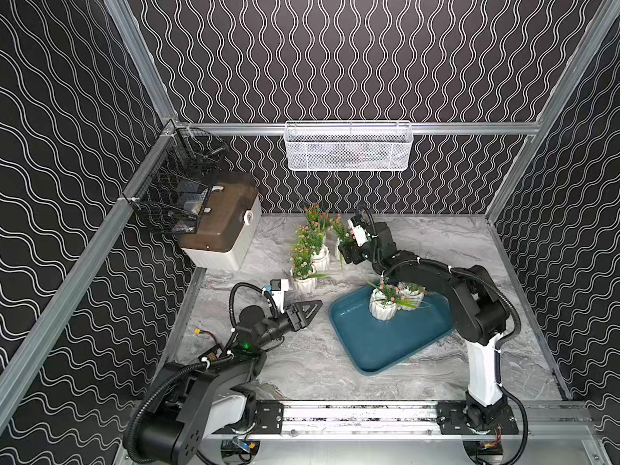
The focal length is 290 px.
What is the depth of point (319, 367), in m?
0.84
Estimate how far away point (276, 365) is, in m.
0.85
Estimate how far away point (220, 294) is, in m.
0.99
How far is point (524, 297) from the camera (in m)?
1.05
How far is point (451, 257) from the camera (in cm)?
109.0
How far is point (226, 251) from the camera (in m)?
0.94
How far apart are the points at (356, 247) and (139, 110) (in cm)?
72.6
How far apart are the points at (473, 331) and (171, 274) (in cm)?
90.7
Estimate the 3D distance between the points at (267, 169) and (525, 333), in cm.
105.0
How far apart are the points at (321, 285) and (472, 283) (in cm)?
54.1
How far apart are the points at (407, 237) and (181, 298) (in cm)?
87.4
